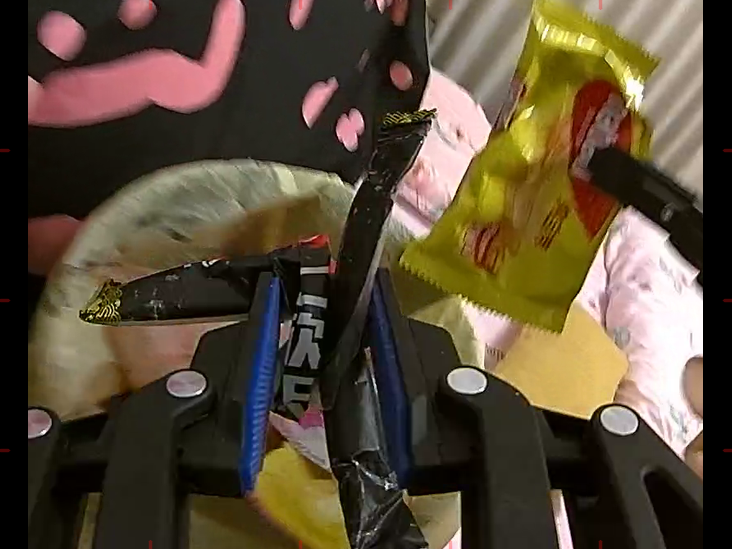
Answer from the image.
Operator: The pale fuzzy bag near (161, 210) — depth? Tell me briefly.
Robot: It's 231 millimetres away.
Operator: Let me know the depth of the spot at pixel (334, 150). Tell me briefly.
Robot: The depth is 888 millimetres.
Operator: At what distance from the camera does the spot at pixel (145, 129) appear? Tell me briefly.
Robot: It's 280 millimetres away.
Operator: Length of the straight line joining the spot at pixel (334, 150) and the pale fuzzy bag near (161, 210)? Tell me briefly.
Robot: 686 millimetres or so.
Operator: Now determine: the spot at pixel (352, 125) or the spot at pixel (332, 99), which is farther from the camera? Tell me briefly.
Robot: Farther: the spot at pixel (352, 125)
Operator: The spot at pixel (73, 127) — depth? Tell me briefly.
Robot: I'd estimate 236 millimetres.
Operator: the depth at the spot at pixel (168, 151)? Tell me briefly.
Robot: Depth: 309 millimetres.
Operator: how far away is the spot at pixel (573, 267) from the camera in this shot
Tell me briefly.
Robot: Approximately 201 millimetres.
